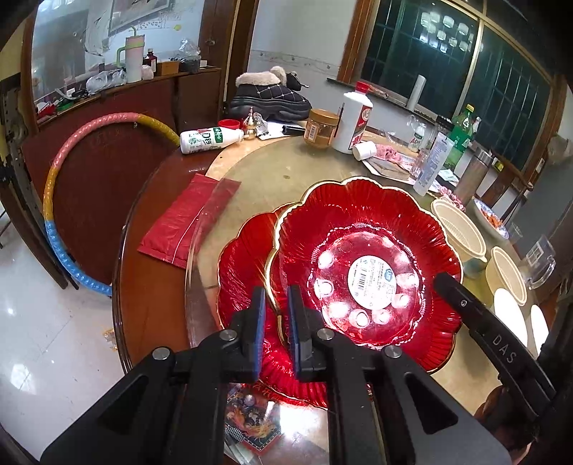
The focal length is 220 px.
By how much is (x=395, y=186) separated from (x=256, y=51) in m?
1.771

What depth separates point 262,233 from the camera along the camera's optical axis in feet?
0.616

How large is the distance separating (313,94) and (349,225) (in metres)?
1.705

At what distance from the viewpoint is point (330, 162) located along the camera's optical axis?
0.487 meters

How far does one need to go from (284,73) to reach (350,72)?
114.3cm

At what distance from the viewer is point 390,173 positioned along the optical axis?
46.4cm

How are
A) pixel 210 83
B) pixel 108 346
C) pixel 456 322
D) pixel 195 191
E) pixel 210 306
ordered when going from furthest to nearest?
pixel 210 83
pixel 108 346
pixel 195 191
pixel 210 306
pixel 456 322

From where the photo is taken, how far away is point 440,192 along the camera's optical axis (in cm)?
48.4

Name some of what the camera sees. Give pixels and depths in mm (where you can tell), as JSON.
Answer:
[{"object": "hoop", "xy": [49, 194]}, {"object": "red bag", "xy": [183, 222], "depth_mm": 278}]

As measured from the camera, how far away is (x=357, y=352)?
0.066 metres

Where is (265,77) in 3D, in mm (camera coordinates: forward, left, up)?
(503, 29, 438)

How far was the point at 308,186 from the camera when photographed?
0.398 metres

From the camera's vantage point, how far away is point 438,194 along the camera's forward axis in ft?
1.596

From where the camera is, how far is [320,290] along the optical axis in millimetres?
150

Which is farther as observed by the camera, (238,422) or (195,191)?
(195,191)

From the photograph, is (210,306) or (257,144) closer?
(210,306)

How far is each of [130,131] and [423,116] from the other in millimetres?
1857

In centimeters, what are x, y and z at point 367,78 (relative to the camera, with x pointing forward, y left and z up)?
(131.1, -72.6, 122.8)
